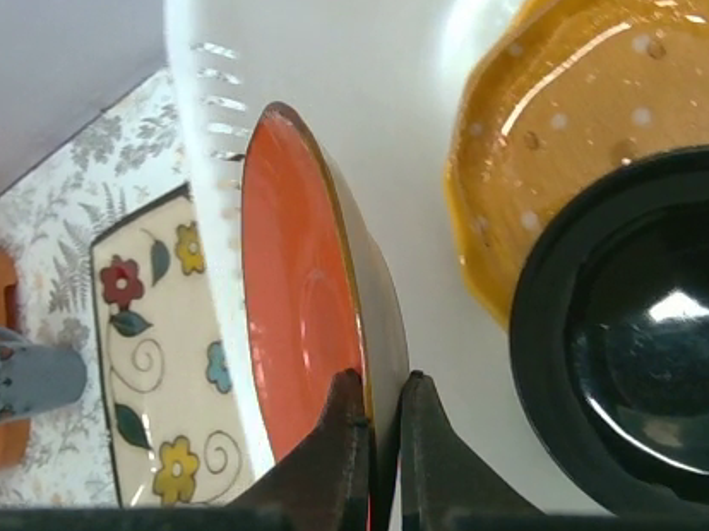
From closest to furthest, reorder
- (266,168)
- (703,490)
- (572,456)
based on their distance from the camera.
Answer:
(266,168)
(703,490)
(572,456)

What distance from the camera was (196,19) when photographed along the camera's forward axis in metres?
0.275

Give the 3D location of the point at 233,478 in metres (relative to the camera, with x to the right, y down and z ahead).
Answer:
(-0.072, 0.128, 0.402)

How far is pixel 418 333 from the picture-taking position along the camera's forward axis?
0.301m

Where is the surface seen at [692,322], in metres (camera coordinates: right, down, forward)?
(0.127, 0.021, 0.243)

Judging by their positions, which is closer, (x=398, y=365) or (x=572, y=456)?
(x=398, y=365)

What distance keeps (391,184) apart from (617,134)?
0.105 meters

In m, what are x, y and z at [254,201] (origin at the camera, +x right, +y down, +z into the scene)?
(-0.028, -0.018, 0.194)

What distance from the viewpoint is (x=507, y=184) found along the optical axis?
0.322 m

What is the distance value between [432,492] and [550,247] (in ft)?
0.626

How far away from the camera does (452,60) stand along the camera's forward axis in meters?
0.358

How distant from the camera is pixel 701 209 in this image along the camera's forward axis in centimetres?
22.8

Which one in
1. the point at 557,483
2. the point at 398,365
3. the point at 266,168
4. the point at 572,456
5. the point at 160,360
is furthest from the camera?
the point at 160,360

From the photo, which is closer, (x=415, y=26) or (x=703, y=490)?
(x=703, y=490)

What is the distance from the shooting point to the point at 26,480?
658mm

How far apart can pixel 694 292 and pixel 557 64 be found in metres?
0.127

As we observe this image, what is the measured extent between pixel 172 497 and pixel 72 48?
339 millimetres

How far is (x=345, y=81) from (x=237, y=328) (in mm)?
138

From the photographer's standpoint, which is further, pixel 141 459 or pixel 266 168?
pixel 141 459

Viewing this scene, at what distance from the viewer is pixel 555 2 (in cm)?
29.9

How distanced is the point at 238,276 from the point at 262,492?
0.168m

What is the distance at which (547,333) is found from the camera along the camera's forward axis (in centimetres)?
26.0

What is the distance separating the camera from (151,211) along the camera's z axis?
462 millimetres
